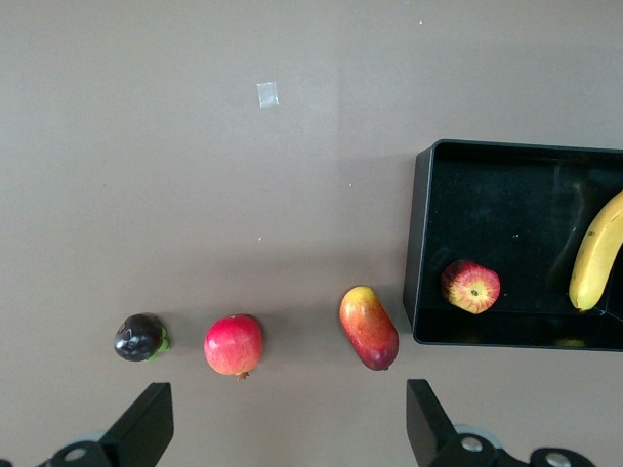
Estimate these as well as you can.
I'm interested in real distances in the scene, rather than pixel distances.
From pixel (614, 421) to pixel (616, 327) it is 19 cm.
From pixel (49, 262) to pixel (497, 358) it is 67 cm.
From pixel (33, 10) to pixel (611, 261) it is 81 cm.
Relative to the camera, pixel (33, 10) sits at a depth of 50 cm.
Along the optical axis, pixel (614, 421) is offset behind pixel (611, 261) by 8 cm.
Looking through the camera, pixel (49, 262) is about 56 cm away.
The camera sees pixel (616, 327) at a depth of 53 cm.
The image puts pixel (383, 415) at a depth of 60 cm.
